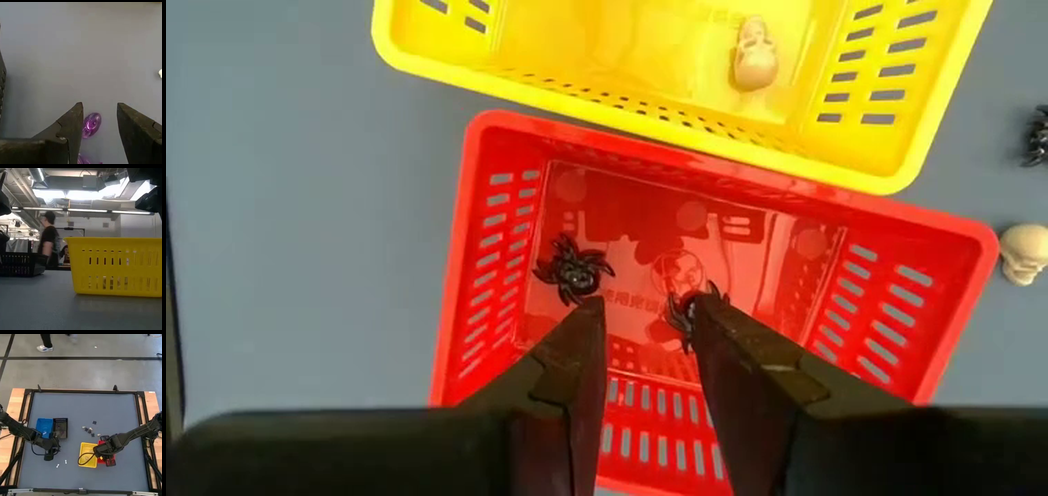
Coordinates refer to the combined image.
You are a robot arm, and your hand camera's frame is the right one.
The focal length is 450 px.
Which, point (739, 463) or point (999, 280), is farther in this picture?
point (999, 280)

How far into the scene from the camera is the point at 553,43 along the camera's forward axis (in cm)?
17.0

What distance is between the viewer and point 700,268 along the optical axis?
188mm

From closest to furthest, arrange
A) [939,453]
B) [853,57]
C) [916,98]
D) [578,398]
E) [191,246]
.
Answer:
[939,453], [578,398], [916,98], [853,57], [191,246]

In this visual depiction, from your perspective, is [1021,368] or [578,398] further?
[1021,368]

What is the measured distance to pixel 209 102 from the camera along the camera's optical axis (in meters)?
0.193

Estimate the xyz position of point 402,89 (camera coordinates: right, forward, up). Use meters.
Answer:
(-0.085, 0.185, 0.066)

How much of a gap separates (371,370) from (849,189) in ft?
0.712

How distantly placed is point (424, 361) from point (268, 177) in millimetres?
109

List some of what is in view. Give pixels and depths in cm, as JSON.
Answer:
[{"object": "yellow basket", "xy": [856, 97], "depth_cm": 14.6}, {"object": "tan skull", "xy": [755, 54], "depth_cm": 15.4}, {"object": "red basket", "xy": [497, 206], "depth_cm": 14.8}]

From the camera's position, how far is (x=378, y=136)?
0.190 m

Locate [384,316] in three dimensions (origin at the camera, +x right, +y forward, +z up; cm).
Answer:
(-10.4, 20.8, -3.3)

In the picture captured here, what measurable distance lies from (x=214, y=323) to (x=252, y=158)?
8.6cm

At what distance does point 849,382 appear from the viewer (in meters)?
0.064

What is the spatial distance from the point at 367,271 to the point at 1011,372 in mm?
288

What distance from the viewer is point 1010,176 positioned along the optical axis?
0.570 feet

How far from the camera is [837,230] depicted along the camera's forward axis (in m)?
0.180

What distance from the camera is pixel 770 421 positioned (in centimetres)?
6.6
